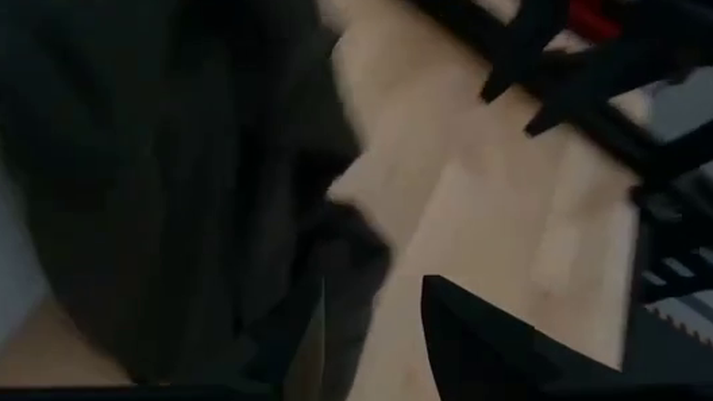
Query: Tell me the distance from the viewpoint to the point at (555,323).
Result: Around 0.438 m
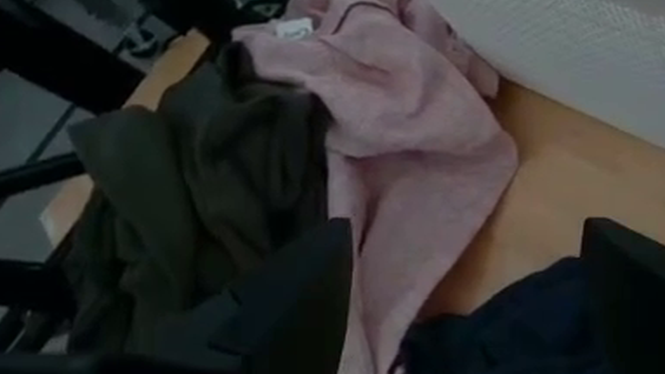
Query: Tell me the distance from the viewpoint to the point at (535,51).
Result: Around 0.345 m
